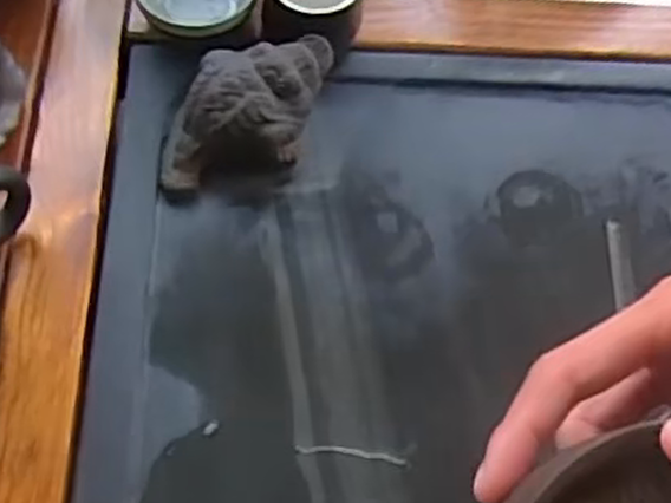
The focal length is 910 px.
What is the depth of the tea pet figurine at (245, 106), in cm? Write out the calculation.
Endpoints: (164, 193), (328, 41)
Physical size ≈ 10.9 cm
Size in pixels = √((328 - 164)² + (193 - 41)²) = 224 px
Distance = focal length × physical size / size in pixels = 910 × 10.9 / 224 = 44.3 cm
